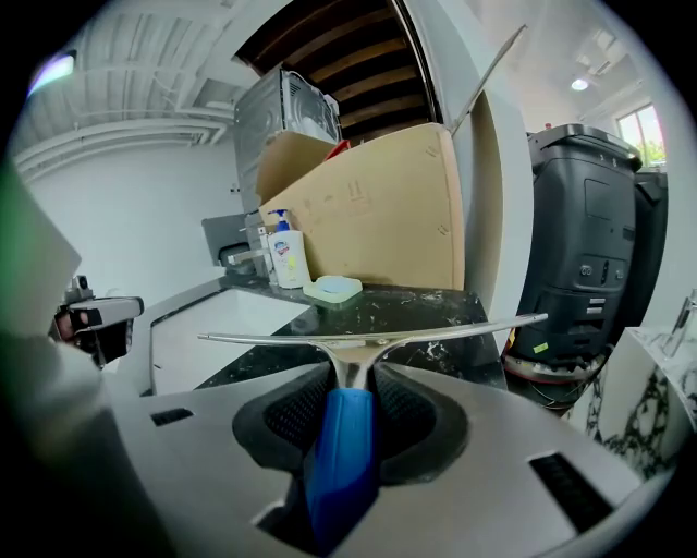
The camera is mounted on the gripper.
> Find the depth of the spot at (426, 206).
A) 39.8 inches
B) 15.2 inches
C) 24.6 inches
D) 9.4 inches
D
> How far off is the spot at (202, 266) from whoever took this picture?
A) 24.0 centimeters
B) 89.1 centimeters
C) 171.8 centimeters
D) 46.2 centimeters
C
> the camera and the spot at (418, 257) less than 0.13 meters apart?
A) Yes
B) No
B
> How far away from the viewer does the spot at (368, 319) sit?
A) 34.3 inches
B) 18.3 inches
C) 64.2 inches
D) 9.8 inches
D
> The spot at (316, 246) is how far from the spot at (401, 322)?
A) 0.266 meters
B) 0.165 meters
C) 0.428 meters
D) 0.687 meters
A
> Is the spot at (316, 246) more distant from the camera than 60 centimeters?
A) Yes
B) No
B
